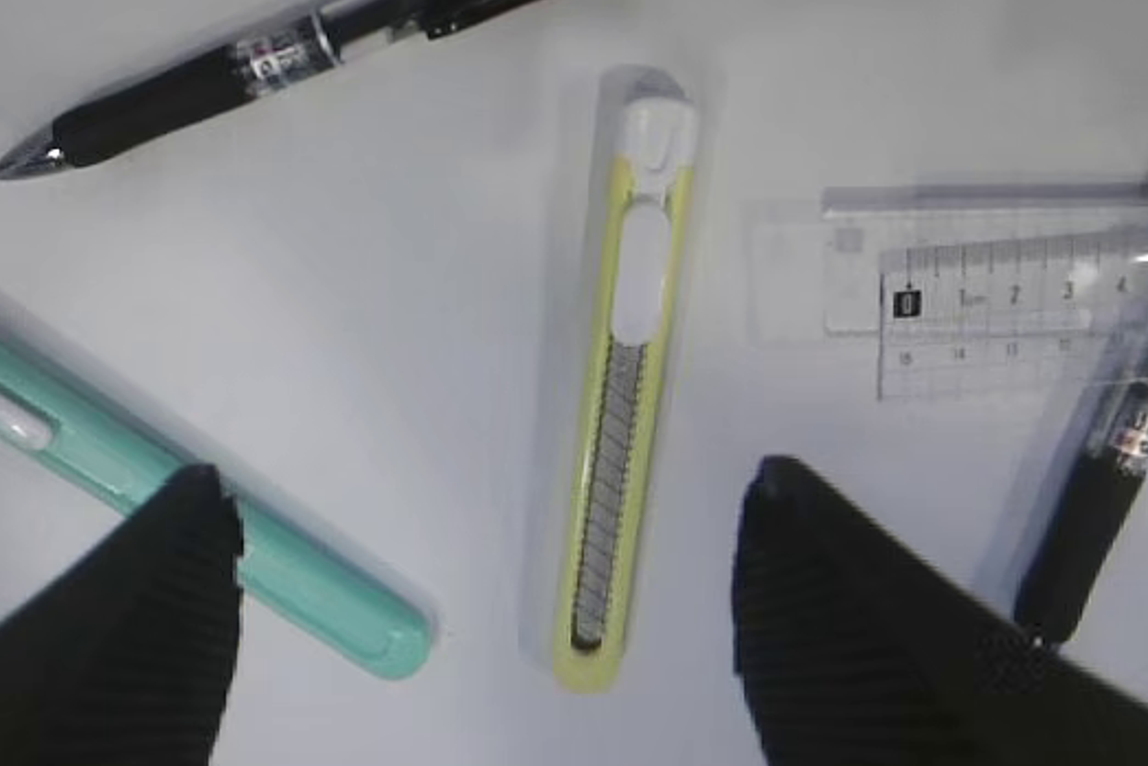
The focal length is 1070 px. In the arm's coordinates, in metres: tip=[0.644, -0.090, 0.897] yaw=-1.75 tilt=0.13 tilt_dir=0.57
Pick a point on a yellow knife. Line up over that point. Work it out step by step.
Yellow knife: pixel (624, 380)
Going straight down, the gripper lands at: (513, 229)
Gap right in the image ≈ 0.023 m
Gap up in the image ≈ -0.028 m
Image right, in the arm's axes = (cos(yaw), sin(yaw)) = (cos(-1.75), sin(-1.75)) = (-0.178, -0.984)
Image up, in the arm's axes = (-sin(yaw), cos(yaw)) = (0.984, -0.178)
Move = gap right * image right + gap up * image up = 0.023 * (-0.178, -0.984) + (-0.028) * (0.984, -0.178) = (-0.032, -0.018) m
Goal = tip + move = (0.644, -0.090) + (-0.032, -0.018) = (0.612, -0.108) m
Length of the move = sqrt((-0.032)^2 + (-0.018)^2) = 0.037 m
Lined up already (within 0.02 m)? 0.037 >= 0.02, so no
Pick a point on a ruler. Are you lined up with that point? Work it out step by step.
Ruler: pixel (975, 290)
Going straight down, the gripper lands at: (513, 229)
Gap right in the image ≈ 0.085 m
Gap up in the image ≈ -0.004 m
Image right, in the arm's axes = (cos(yaw), sin(yaw)) = (cos(-1.75), sin(-1.75)) = (-0.178, -0.984)
Image up, in the arm's axes = (-sin(yaw), cos(yaw)) = (0.984, -0.178)
Move = gap right * image right + gap up * image up = 0.085 * (-0.178, -0.984) + (-0.004) * (0.984, -0.178) = (-0.019, -0.083) m
Goal = tip + move = (0.644, -0.090) + (-0.019, -0.083) = (0.625, -0.173) m
Length of the move = sqrt((-0.019)^2 + (-0.083)^2) = 0.085 m
Lined up (within 0.02 m)? 0.085 >= 0.02, so no
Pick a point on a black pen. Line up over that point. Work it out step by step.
Black pen: pixel (356, 14)
Going straight down, the gripper lands at: (513, 229)
Gap right in the image ≈ -0.030 m
Gap up in the image ≈ 0.042 m
Image right, in the arm's axes = (cos(yaw), sin(yaw)) = (cos(-1.75), sin(-1.75)) = (-0.178, -0.984)
Image up, in the arm's axes = (-sin(yaw), cos(yaw)) = (0.984, -0.178)
Move = gap right * image right + gap up * image up = -0.030 * (-0.178, -0.984) + 0.042 * (0.984, -0.178) = (0.047, 0.022) m
Goal = tip + move = (0.644, -0.090) + (0.047, 0.022) = (0.691, -0.068) m
Length of the move = sqrt(0.047^2 + 0.022^2) = 0.052 m
Lined up already (within 0.02 m)? 0.052 >= 0.02, so no
